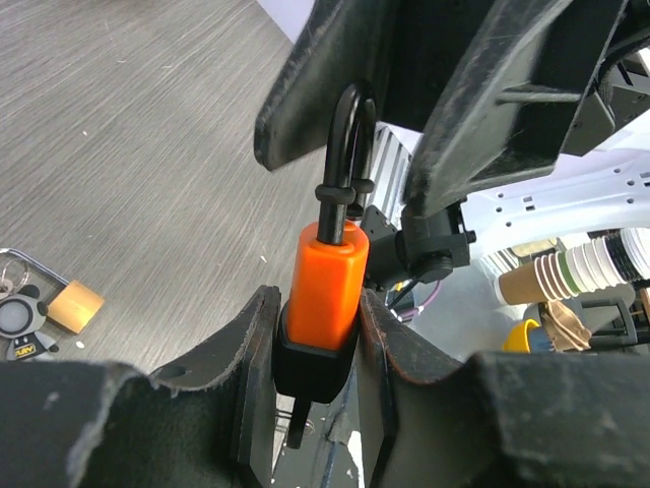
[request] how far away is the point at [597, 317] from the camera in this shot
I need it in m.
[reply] 1.650 meters.
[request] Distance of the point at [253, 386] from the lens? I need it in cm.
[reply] 7.4 centimeters.
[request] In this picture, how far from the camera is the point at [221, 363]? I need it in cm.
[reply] 7.7 centimeters.
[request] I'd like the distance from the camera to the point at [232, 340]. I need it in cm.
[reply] 9.2 centimeters.
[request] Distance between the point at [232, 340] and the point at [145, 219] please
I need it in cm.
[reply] 28.5 centimeters.
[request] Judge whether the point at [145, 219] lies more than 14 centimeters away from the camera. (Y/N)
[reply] Y.
